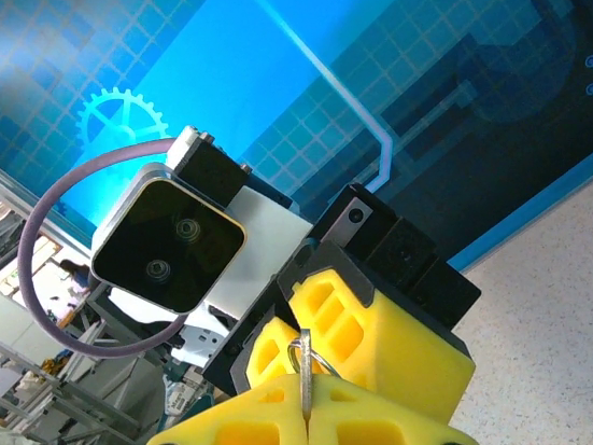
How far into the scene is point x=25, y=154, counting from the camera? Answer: Roughly 0.726 m.
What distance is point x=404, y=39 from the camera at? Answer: Roughly 0.645 m.
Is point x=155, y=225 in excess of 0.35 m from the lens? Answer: Nope.
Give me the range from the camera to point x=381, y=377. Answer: Roughly 0.094 m.
